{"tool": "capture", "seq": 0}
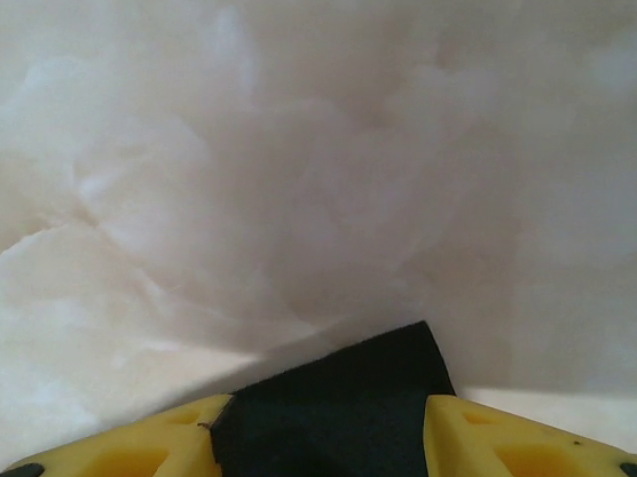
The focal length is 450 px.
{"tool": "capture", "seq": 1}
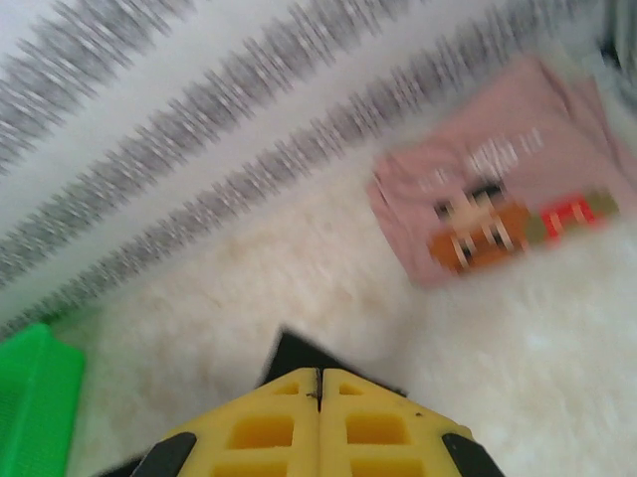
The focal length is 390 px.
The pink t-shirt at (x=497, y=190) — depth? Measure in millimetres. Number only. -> 411
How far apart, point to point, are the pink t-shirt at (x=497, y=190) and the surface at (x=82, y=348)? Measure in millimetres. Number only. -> 808
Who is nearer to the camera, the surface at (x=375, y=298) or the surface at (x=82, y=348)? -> surface at (x=375, y=298)
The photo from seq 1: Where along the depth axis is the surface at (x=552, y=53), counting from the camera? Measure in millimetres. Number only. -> 462
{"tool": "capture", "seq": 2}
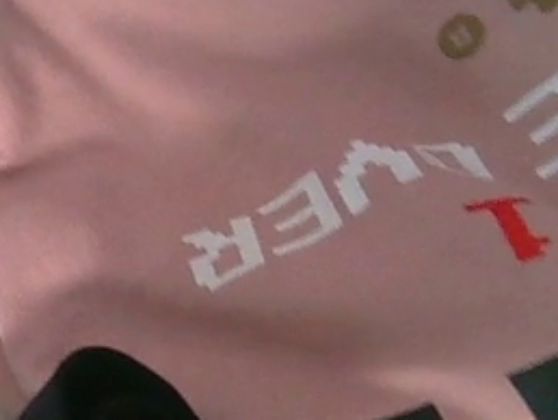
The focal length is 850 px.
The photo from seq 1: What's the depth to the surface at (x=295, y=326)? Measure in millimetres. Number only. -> 525
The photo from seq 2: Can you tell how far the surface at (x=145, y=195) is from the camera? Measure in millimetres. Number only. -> 157
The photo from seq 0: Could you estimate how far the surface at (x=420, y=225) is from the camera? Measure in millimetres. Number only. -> 96
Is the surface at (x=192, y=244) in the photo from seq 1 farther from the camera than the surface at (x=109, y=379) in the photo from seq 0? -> yes
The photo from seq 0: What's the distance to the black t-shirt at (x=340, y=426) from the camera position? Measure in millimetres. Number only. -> 103
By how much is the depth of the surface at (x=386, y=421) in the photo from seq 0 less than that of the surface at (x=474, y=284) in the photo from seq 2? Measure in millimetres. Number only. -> 32
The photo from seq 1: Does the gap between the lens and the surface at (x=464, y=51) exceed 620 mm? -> no
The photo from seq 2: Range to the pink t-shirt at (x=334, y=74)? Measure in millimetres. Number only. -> 153
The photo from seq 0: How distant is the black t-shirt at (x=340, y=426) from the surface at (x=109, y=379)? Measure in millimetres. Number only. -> 59
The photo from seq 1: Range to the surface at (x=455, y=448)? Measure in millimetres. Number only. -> 59
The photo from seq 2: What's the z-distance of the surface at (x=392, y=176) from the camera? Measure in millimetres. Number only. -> 143
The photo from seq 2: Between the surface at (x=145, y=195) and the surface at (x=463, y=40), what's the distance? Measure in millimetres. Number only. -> 59
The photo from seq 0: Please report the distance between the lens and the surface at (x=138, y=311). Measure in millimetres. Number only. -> 109
